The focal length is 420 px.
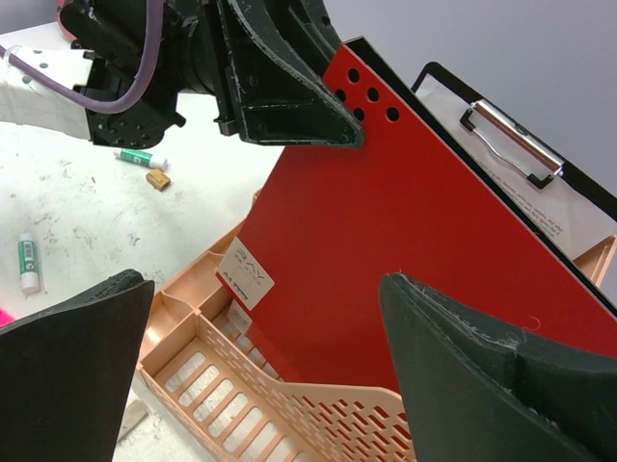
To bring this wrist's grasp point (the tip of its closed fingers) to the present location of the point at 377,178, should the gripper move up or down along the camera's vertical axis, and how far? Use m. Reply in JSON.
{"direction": "up", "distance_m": 0.049}

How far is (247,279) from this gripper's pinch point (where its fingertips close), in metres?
0.257

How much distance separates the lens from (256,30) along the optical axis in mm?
229

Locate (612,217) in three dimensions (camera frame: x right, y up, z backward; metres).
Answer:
(0.244, 0.011, -0.356)

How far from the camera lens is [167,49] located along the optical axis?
0.299 m

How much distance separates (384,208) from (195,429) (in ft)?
1.046

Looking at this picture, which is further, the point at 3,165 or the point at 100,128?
the point at 3,165

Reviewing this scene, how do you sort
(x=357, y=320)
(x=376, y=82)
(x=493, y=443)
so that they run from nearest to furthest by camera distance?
(x=493, y=443)
(x=376, y=82)
(x=357, y=320)

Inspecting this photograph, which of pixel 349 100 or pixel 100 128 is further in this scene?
pixel 100 128

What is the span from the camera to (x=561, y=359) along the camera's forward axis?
0.076m

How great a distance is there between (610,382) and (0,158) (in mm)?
728

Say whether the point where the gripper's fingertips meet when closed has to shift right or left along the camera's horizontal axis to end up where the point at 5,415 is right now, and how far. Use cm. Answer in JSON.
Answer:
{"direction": "left", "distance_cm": 3.4}

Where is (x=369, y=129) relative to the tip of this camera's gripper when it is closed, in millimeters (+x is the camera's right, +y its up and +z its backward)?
(50, 75, -88)

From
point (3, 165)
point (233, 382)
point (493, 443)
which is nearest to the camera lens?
point (493, 443)

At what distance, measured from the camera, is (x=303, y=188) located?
11.47 inches

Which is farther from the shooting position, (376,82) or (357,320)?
(357,320)

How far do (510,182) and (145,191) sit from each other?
1.559ft

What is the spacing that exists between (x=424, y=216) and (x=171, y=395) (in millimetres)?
374

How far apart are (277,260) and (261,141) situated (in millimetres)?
122

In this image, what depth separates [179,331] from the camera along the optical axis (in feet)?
1.472

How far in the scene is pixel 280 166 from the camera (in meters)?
0.298

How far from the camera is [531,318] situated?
227 millimetres

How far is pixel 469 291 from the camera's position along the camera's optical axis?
9.64 inches

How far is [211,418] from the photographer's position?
46.7 centimetres

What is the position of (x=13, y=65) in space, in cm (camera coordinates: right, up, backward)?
(-23.6, 13.3, -31.2)

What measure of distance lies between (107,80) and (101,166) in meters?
0.320

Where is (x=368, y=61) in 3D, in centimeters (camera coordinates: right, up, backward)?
(3.3, 9.4, -23.3)
